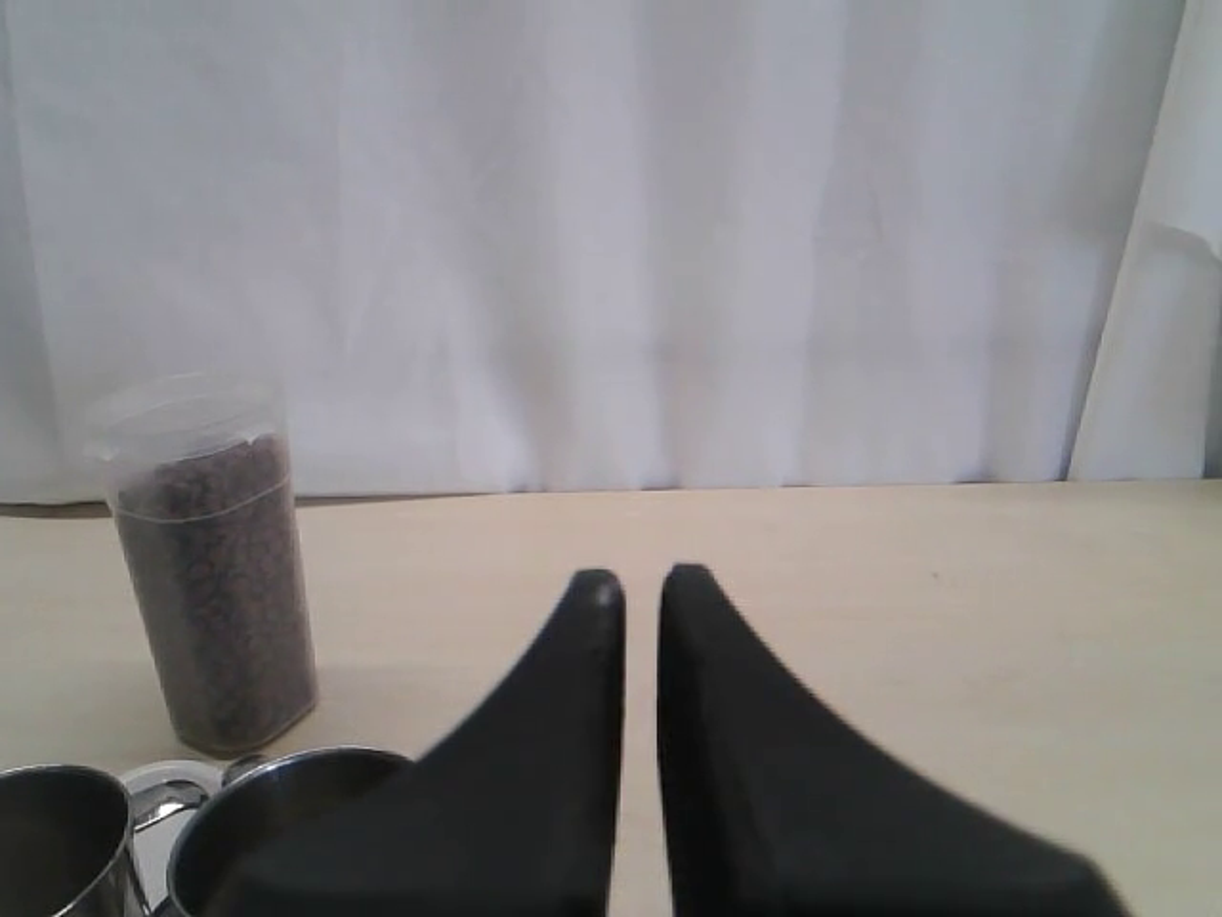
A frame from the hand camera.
Query: Measure longest side of the container.
Result: roughly 0.182 meters
Query: What's nearer the camera in this picture, the table mug at pixel (270, 797) or the container?
Result: the table mug
